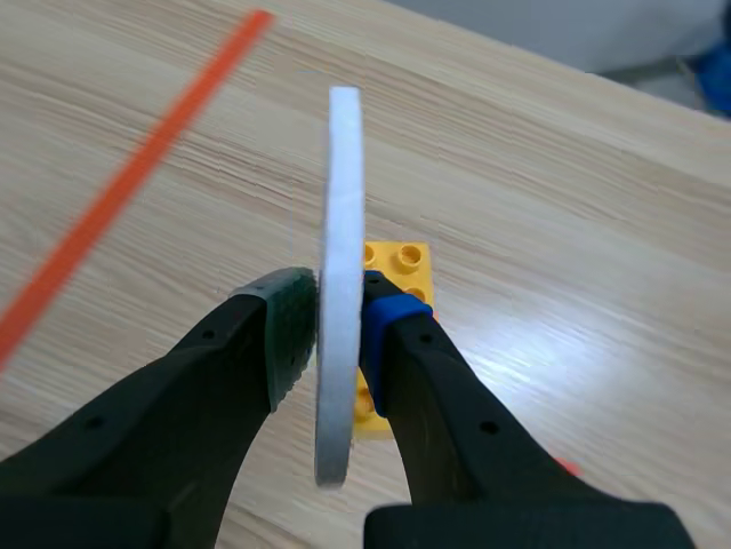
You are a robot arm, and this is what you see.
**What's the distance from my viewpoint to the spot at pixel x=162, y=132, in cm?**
It's about 31.1 cm away.

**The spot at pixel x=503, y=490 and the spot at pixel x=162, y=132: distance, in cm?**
Somewhere around 32.9 cm.

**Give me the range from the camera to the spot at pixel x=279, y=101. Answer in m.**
Looks like 0.335 m.

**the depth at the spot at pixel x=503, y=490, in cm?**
Somewhere near 5.2 cm.

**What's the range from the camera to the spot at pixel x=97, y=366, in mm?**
About 241 mm from the camera.

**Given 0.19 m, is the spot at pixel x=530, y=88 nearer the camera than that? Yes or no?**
no

